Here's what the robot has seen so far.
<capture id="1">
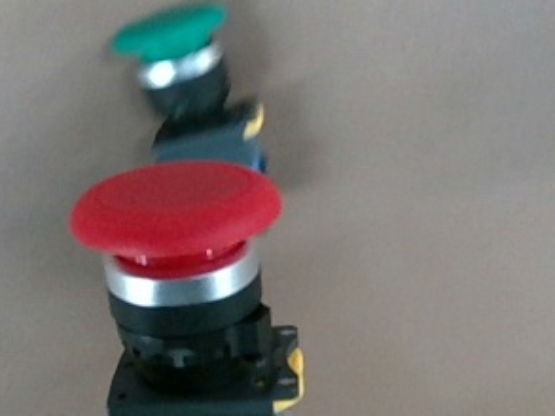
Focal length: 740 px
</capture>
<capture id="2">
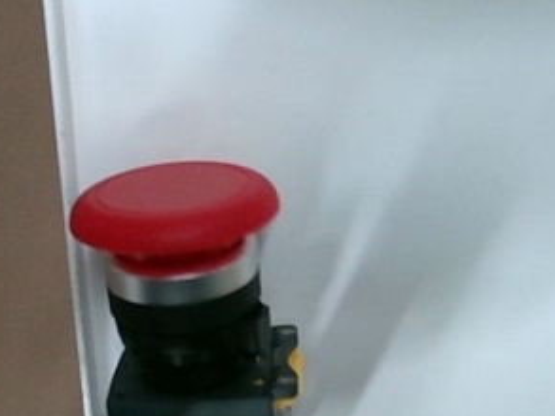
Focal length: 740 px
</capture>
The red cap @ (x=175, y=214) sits 5.5 inches from the camera.
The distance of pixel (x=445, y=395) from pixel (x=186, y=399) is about 5.2 inches.
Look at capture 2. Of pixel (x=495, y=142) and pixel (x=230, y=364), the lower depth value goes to pixel (x=230, y=364).
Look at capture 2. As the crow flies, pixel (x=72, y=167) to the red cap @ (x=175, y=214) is 3.9 inches.
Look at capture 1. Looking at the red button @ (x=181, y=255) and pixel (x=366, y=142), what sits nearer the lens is the red button @ (x=181, y=255).
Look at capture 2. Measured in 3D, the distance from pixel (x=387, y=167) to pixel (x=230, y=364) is 3.9 inches.
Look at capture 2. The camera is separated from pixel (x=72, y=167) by 8.9 inches.
